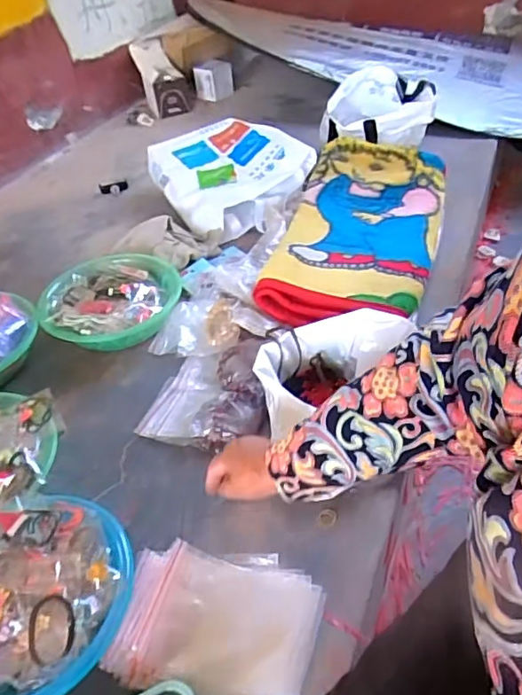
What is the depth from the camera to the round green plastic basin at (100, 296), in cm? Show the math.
Opposite edges: (37, 301), (178, 301)
True size across the line of sight ~ 25.2 cm
Size in the image = 178 - 37 = 141 px
Focal length ~ 530 px
Depth = focal length * true size / size in the image = 530 * 25.2 / 141 = 94.7 cm
